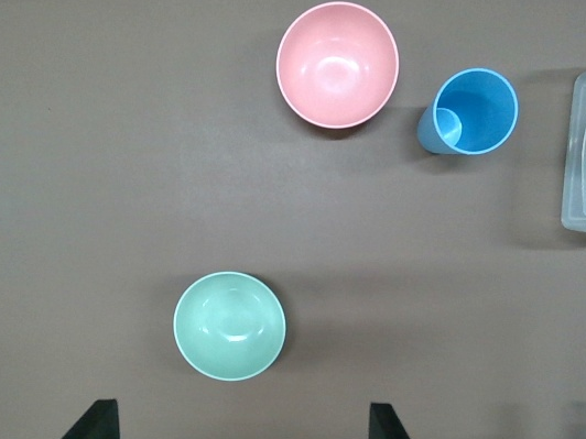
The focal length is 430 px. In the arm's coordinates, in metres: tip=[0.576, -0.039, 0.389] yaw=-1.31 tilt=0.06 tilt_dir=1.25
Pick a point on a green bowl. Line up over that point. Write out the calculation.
Green bowl: pixel (230, 318)
Spot straight below the gripper: (279, 276)
Gap right in the picture ≈ -0.063 m
Gap up in the picture ≈ -0.055 m
Picture right, in the arm's axes = (cos(yaw), sin(yaw)) = (cos(-1.31), sin(-1.31)) = (0.258, -0.966)
Picture up, in the arm's axes = (-sin(yaw), cos(yaw)) = (0.966, 0.258)
Move = gap right * picture right + gap up * picture up = -0.063 * (0.258, -0.966) + (-0.055) * (0.966, 0.258) = (-0.069, 0.047) m
Target = tip + move = (0.576, -0.039) + (-0.069, 0.047) = (0.507, 0.008) m
Length of the move = sqrt((-0.069)^2 + 0.047^2) = 0.083 m
Lined up already (within 0.02 m)? 0.083 >= 0.02, so no
